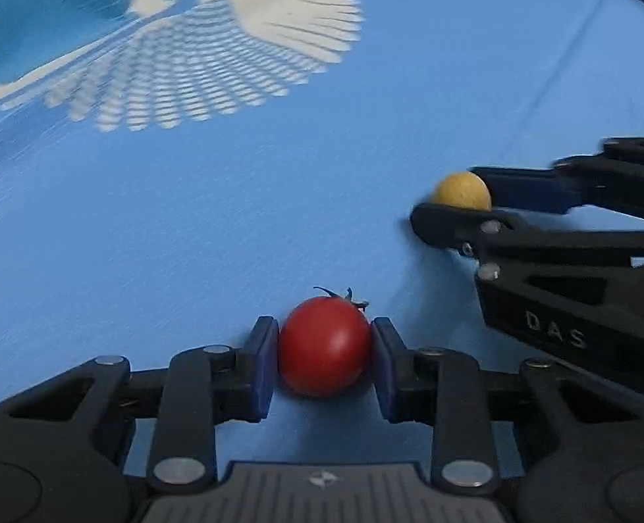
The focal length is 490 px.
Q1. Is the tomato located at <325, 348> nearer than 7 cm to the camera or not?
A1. no

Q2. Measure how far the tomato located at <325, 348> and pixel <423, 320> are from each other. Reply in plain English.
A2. Taking depth into account, the tomato located at <325, 348> and pixel <423, 320> are 5.4 cm apart.

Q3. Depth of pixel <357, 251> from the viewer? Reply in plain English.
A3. From the viewpoint of this photo, pixel <357, 251> is 20.0 cm away.

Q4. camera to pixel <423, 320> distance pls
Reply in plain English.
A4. Pixel <423, 320> is at a depth of 18.2 cm.

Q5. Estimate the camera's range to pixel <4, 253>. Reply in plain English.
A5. From the lens, pixel <4, 253> is about 18.3 cm away.

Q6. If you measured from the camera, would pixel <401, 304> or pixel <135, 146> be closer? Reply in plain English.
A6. In the depth comparison of pixel <401, 304> and pixel <135, 146>, the closer one is pixel <401, 304>.

